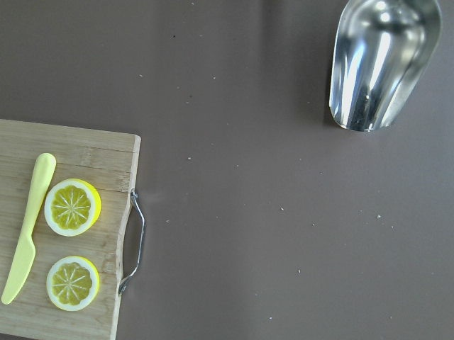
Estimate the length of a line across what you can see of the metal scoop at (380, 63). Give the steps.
True span ≈ 9.1 cm
Edge pixels: (333, 59), (424, 68)
Span in pixels = √((424 - 333)² + (68 - 59)²) = 91 px
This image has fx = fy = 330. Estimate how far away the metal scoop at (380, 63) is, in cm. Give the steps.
Distance = focal length × true span / span in pixels = 330 × 9.1 / 91 = 33.0 cm
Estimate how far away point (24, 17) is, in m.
0.397
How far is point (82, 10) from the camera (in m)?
0.392
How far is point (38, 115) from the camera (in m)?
0.389
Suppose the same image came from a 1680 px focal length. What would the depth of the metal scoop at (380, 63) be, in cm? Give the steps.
Distance = focal length × true span / span in pixels = 1680 × 9.1 / 91 = 168.0 cm
